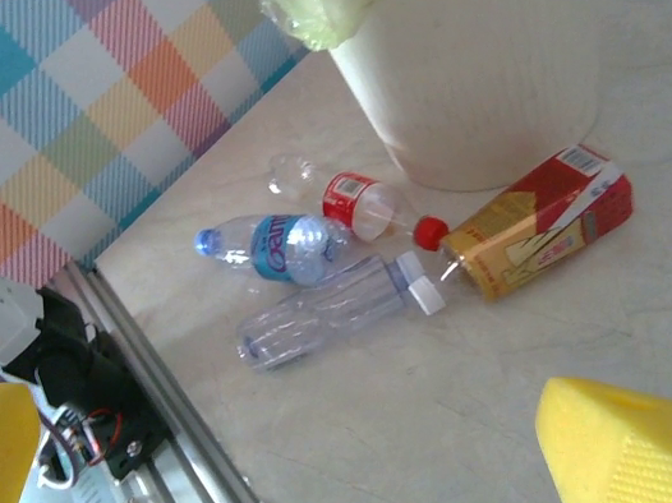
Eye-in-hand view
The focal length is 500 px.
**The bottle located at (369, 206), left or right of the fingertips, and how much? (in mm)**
Right: 87 millimeters

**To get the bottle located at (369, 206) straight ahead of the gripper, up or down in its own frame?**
Down

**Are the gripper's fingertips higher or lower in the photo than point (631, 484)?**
Higher

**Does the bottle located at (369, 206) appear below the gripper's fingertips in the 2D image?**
No

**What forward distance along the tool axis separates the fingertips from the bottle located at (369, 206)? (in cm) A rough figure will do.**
Approximately 38 centimeters

